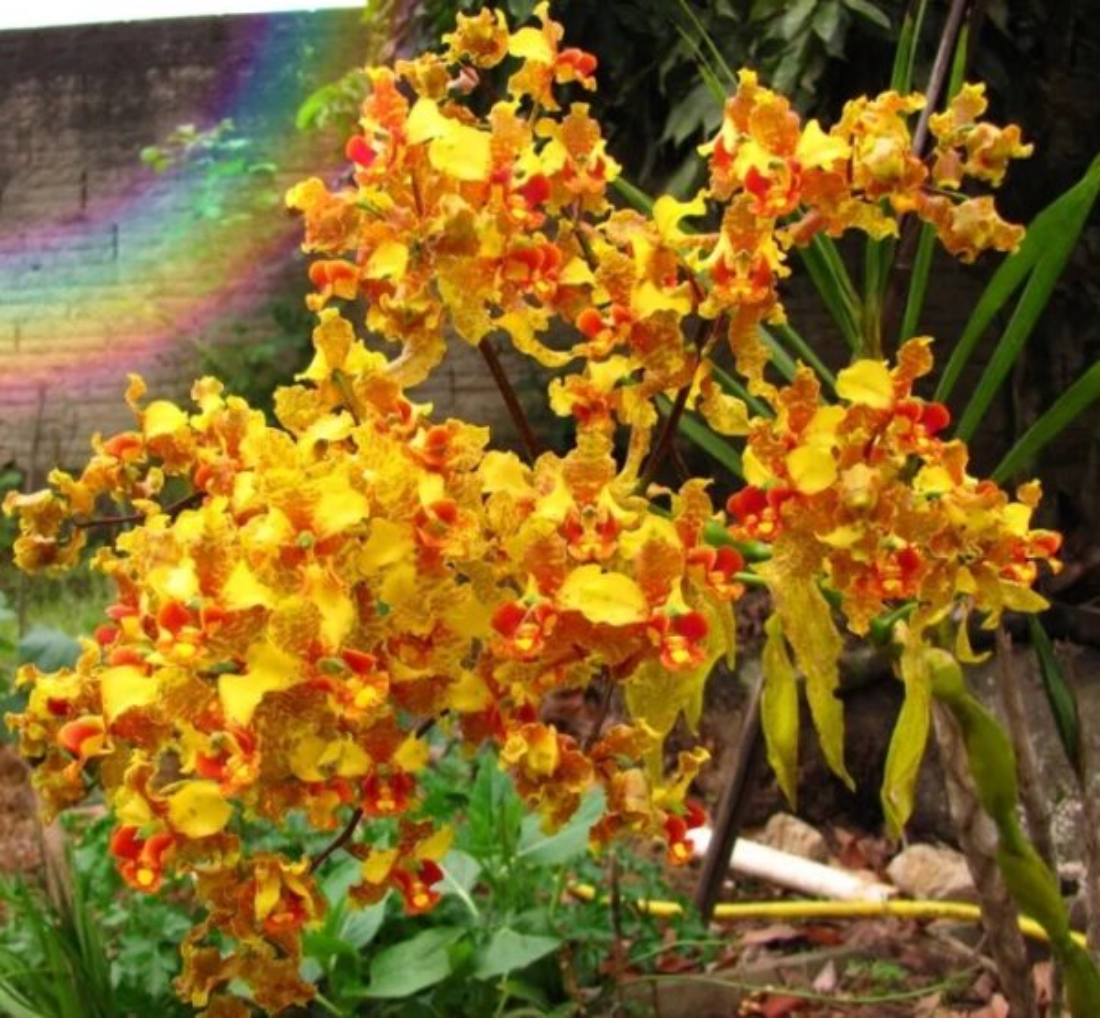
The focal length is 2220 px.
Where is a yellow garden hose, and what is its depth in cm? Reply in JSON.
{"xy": [829, 910], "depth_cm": 261.6}
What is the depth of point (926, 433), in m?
1.42
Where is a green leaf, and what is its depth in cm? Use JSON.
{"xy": [811, 652], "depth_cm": 148.0}
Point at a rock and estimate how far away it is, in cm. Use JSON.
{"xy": [932, 874], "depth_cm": 286.5}
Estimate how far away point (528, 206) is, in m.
1.45
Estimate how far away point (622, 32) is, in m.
3.57
